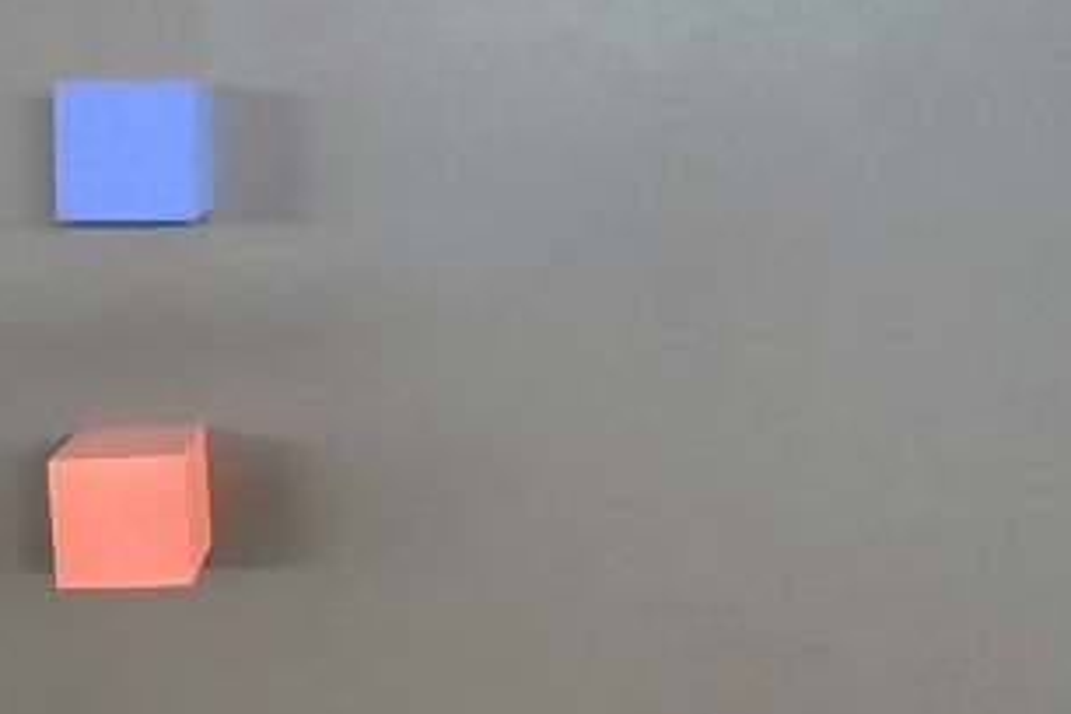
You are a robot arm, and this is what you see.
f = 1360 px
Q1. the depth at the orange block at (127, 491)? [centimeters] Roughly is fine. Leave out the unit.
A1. 61

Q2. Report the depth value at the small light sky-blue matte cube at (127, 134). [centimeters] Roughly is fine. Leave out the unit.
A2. 58

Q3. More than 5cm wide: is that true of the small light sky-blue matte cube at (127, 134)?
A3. Yes

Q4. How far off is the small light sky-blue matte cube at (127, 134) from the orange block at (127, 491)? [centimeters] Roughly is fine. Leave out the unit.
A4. 16

